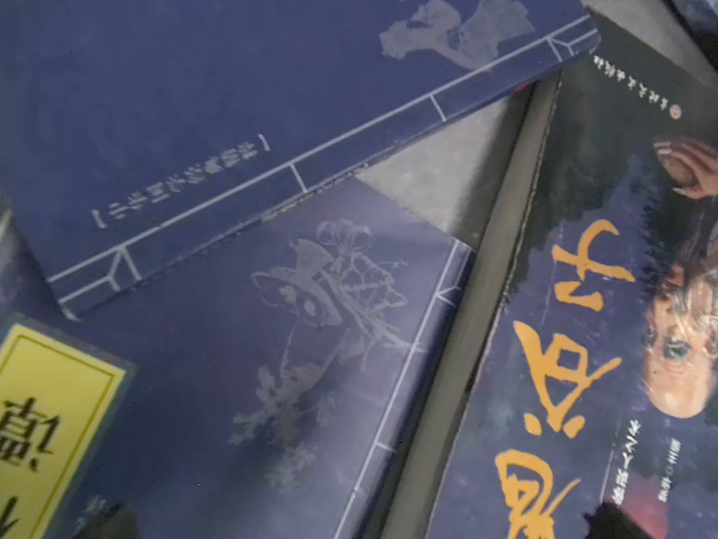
Between the navy paperback book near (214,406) and the image centre, which has the larger pixel x-coordinate, the object or the centre?
=> the centre
Say the navy paperback book is blown rightward. Does it drift toward the middle or the edge of the image?
=> the middle
